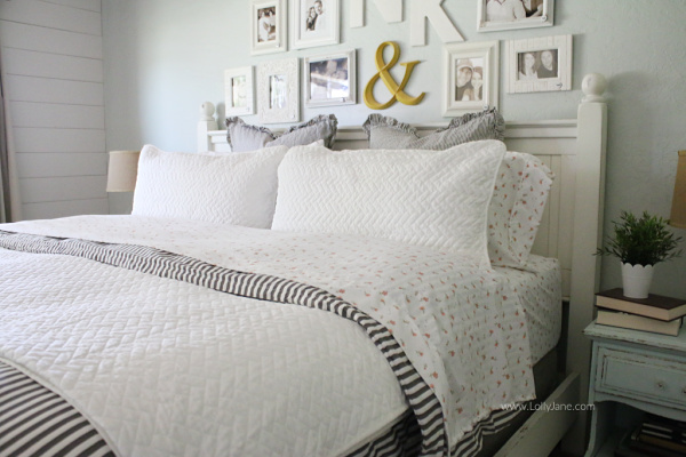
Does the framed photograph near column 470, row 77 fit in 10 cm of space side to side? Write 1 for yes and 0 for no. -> 0
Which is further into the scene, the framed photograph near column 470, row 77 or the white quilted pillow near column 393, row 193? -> the framed photograph
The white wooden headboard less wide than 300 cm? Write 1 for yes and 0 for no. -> 1
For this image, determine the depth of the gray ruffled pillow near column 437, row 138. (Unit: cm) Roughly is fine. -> 375 cm
